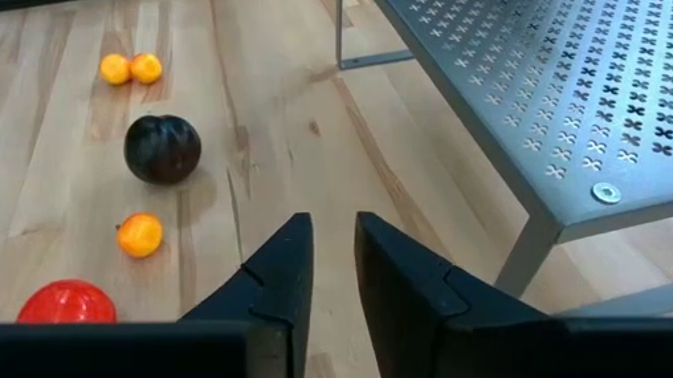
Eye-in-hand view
Is the separation between the red ball and the tool tip below 8.9 centimeters? (Y/N) N
From the wrist camera view, how far is the small orange fruit located at (139, 231) from the fingertips? 23.1 centimeters
